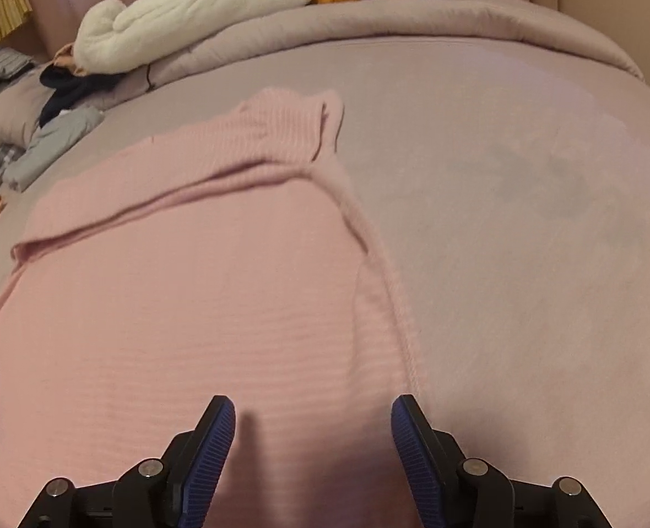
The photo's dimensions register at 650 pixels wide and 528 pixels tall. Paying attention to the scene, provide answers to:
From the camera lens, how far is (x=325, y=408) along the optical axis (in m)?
0.127

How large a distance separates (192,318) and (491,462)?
0.157m

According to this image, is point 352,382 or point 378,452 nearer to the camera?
point 378,452

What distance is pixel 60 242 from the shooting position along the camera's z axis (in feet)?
0.845

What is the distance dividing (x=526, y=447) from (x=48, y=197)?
467mm

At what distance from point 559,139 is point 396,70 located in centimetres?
22.7

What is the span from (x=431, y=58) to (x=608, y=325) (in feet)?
1.431

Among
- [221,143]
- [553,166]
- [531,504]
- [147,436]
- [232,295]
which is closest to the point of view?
[531,504]

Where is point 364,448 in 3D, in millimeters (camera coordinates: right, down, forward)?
(15, 69, 114)

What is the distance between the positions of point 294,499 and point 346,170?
0.202 meters

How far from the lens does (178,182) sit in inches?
10.10

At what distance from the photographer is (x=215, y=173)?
24.4 centimetres

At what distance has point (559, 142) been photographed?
23.6cm

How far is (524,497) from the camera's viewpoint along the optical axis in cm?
5.8

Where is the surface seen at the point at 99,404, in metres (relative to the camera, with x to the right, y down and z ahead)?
(-0.122, 0.071, 0.141)

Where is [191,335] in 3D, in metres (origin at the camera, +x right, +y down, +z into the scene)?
(-0.068, 0.035, 0.161)

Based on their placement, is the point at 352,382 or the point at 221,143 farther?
the point at 221,143

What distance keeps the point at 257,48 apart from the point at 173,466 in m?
0.680

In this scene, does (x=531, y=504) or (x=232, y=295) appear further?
(x=232, y=295)

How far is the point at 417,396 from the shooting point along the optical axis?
0.411 feet

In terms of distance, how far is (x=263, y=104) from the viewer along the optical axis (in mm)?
302

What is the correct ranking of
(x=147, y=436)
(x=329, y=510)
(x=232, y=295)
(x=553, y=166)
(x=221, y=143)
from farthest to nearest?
(x=221, y=143) → (x=553, y=166) → (x=232, y=295) → (x=147, y=436) → (x=329, y=510)

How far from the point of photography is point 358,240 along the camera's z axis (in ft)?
0.602
